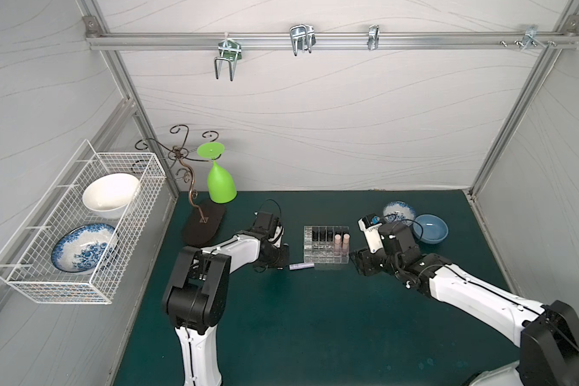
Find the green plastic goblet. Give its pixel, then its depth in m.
(222, 188), 0.938 m
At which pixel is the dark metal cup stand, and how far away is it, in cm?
(203, 224), 111.4 cm
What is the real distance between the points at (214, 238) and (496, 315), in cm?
86.5
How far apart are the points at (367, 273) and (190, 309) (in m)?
0.421
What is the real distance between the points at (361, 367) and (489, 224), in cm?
76.3
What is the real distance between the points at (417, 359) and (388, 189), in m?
0.660
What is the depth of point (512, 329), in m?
0.470
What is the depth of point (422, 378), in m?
0.820
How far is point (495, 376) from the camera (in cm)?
58.3
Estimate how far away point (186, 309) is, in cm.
52.8
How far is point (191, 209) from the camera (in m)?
1.157
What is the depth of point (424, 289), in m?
0.615
